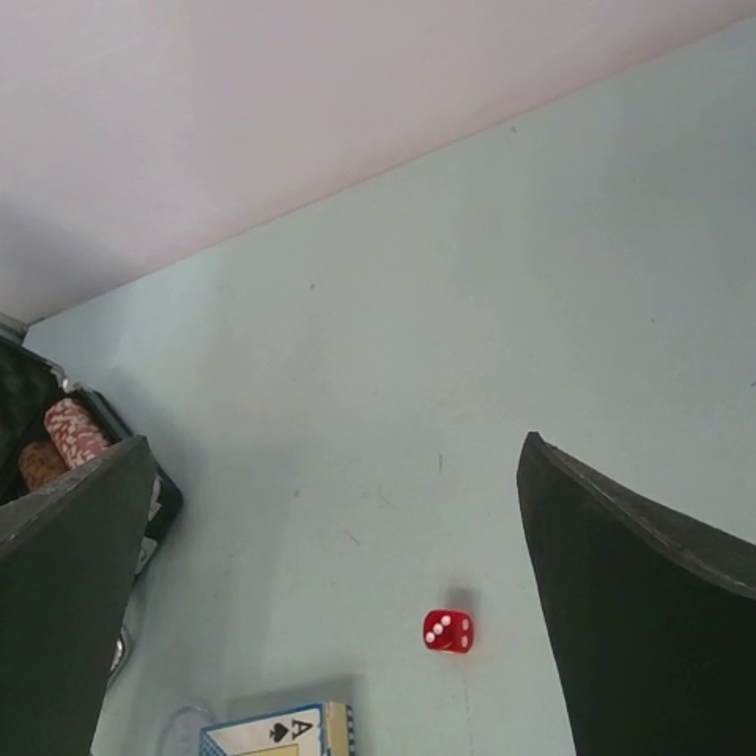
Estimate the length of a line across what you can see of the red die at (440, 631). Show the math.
Actual span ≈ 2.3 cm
Edge pixels: (422, 631), (473, 631)
Apparent span = 473 − 422 = 51 px
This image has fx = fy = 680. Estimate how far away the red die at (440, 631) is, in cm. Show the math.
Depth = focal length × actual span ÷ apparent span = 680 × 2.3 ÷ 51 = 30.7 cm
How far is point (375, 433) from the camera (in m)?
0.408
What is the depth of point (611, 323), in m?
0.338
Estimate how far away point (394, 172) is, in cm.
50.5
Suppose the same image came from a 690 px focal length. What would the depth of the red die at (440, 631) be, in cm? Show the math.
Depth = focal length × actual span ÷ apparent span = 690 × 2.3 ÷ 51 = 31.1 cm
